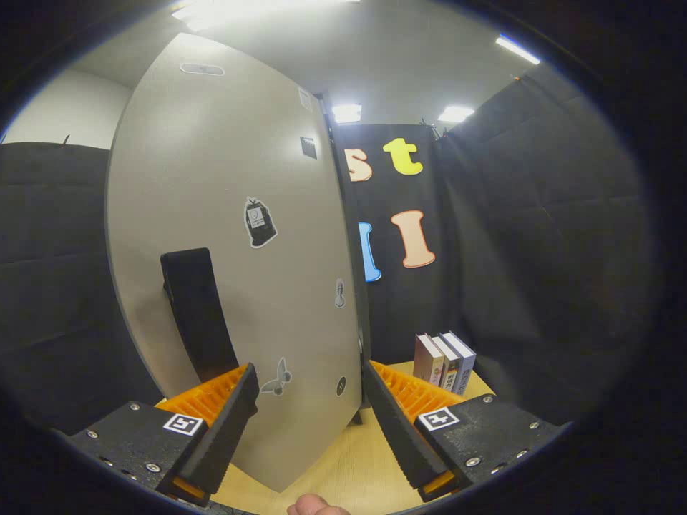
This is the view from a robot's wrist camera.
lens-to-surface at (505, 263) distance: 0.84 meters.
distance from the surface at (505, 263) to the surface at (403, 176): 0.67 meters.
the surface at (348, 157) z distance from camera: 1.08 meters.
